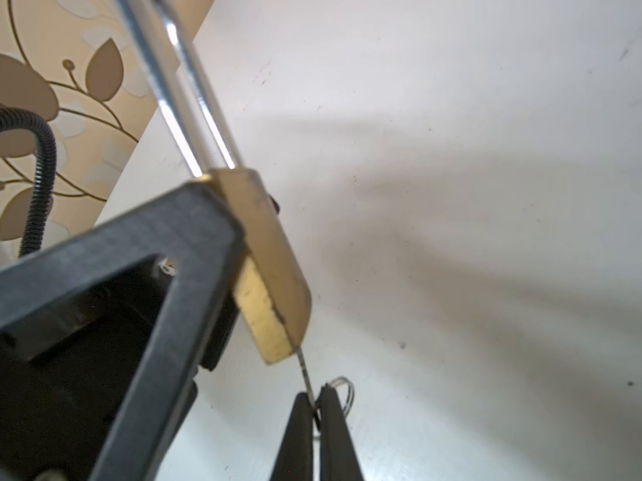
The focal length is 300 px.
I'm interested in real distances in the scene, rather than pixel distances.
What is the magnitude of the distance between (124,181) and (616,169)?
65.6 cm

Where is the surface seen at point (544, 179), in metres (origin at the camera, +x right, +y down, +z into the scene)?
(0.136, -0.035, 0.182)

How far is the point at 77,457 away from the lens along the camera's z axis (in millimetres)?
63

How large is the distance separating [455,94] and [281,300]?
232mm

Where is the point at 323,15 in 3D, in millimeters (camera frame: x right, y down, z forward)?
(3, -269, 374)

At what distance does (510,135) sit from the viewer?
0.201m

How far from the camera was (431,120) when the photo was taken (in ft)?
0.780

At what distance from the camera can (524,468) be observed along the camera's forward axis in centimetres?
14.6

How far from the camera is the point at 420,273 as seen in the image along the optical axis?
0.202 m

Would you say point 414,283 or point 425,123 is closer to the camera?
point 414,283

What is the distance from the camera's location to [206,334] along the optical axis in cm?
6.4

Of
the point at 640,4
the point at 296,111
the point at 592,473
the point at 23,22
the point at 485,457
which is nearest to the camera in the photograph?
the point at 592,473

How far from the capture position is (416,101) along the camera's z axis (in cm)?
25.2

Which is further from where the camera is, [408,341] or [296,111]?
[296,111]

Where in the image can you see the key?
(303,369)

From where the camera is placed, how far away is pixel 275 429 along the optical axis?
8.63 inches

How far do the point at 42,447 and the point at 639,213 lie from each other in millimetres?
246

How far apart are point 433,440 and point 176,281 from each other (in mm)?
172
